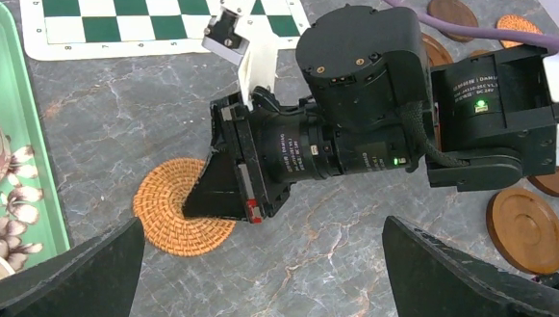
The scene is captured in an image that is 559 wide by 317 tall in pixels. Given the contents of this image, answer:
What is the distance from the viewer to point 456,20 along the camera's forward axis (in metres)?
0.66

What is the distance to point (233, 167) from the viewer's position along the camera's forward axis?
1.051 ft

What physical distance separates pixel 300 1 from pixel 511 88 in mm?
381

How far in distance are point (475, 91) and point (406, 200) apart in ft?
0.78

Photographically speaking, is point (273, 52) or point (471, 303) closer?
point (471, 303)

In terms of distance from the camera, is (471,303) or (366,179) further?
(366,179)

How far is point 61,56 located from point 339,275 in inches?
14.29

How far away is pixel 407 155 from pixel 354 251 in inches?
7.09

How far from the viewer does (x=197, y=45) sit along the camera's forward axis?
48.7 cm

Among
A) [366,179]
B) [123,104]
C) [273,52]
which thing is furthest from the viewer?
[366,179]

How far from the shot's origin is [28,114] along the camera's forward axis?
379 mm

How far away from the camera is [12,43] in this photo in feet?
1.33

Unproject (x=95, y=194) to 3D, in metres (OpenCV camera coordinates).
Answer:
(-0.169, 0.033, 0.377)

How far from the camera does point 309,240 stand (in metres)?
0.42

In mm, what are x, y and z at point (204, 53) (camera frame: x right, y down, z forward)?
(-88, -121, 487)

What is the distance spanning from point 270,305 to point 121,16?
0.35 m

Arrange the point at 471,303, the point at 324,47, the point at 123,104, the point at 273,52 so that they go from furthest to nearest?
the point at 123,104 > the point at 273,52 > the point at 324,47 > the point at 471,303

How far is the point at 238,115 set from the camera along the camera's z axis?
295mm

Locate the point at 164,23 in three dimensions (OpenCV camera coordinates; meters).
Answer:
(-0.135, -0.157, 0.487)

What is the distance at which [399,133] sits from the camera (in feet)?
0.91

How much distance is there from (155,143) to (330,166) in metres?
0.20

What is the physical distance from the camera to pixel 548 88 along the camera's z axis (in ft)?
0.80

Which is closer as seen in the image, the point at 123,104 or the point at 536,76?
the point at 536,76
